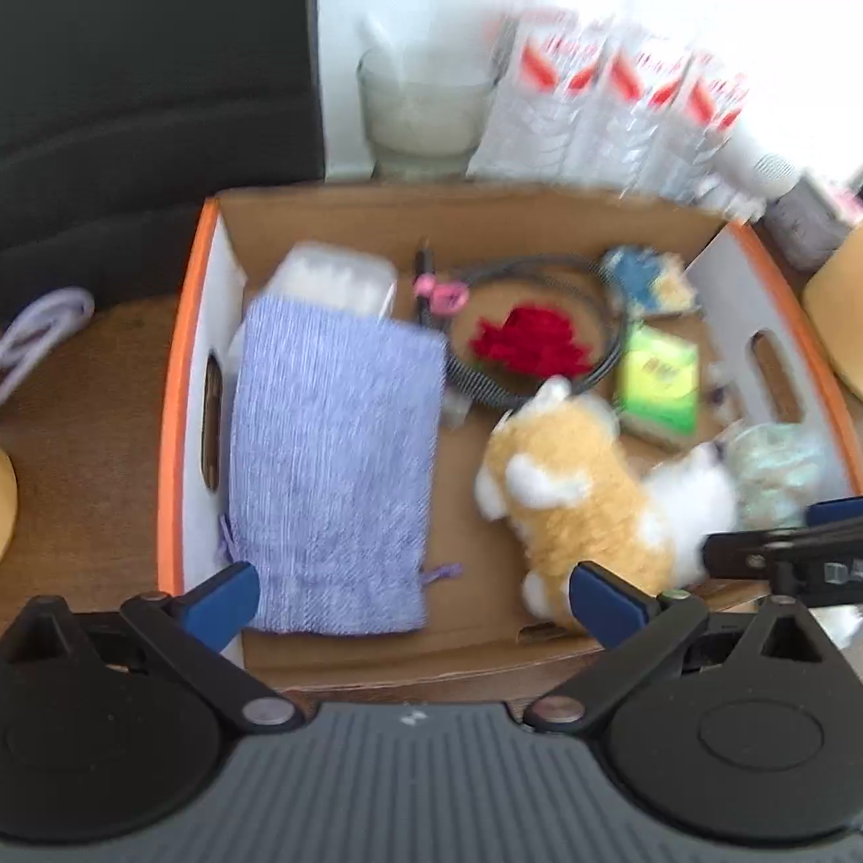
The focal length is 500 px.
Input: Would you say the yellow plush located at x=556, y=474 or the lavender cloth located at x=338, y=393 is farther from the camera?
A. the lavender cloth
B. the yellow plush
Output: A. the lavender cloth
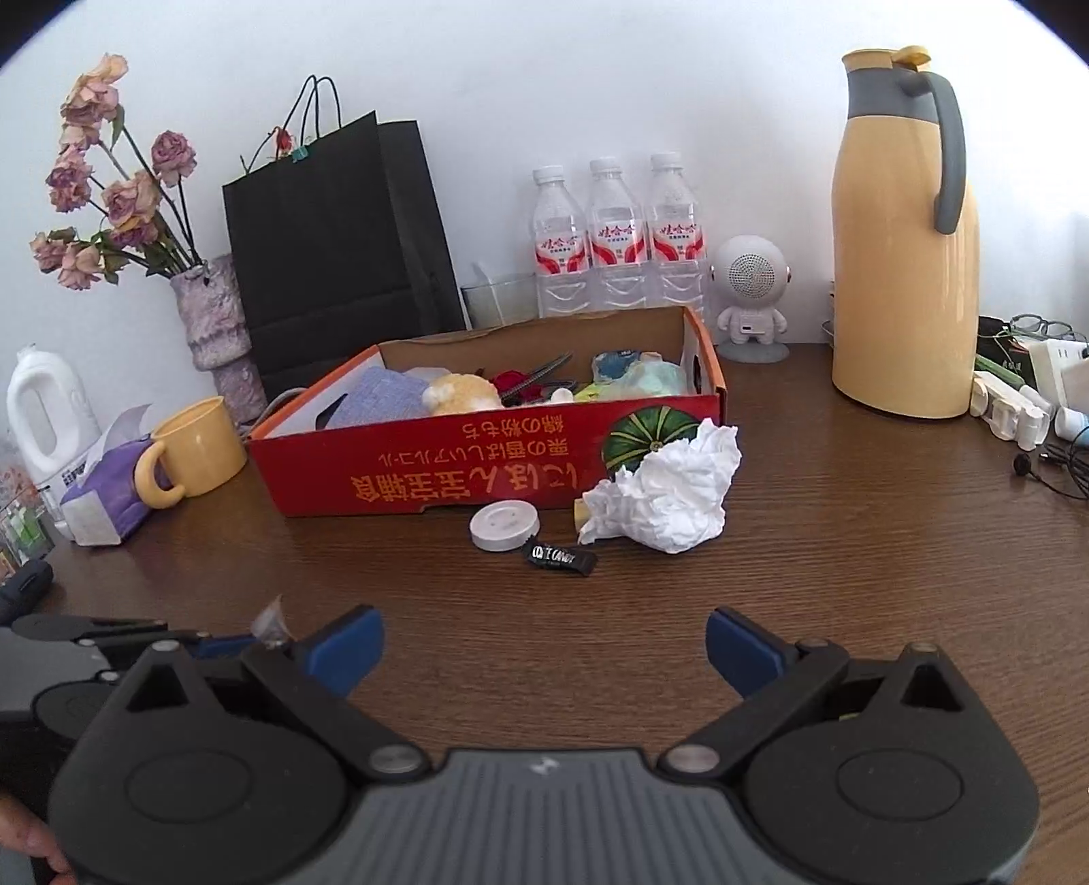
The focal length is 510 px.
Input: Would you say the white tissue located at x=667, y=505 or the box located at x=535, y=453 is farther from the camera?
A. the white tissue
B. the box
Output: B. the box
